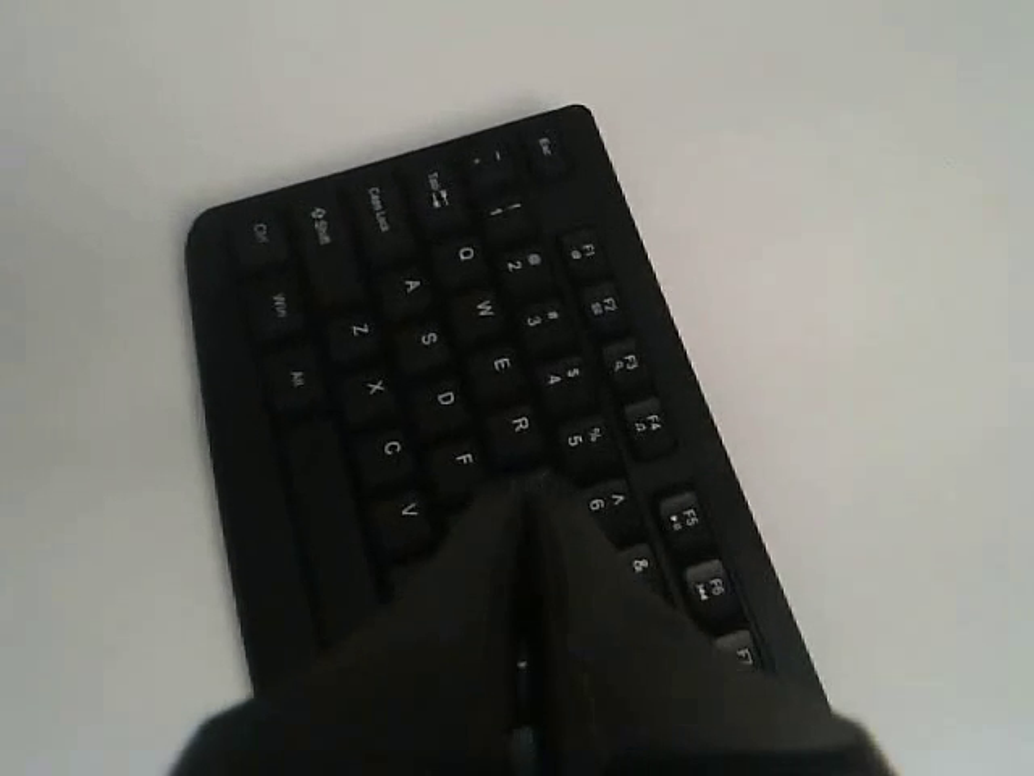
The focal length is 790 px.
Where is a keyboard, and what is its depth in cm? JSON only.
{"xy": [437, 322], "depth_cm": 24.1}
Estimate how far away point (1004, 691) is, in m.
0.226
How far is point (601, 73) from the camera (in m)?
0.290
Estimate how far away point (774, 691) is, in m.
0.063
